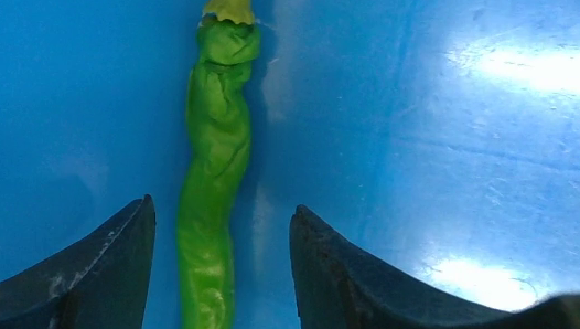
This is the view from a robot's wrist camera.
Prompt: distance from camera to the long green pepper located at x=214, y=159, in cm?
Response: 16.7 cm

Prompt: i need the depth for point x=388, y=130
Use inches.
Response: 6.7 in

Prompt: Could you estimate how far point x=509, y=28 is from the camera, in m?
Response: 0.157 m

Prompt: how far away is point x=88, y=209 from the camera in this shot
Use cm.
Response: 12.8 cm

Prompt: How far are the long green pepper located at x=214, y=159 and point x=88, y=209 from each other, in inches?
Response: 2.0 in

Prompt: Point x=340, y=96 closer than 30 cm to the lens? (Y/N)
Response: Y

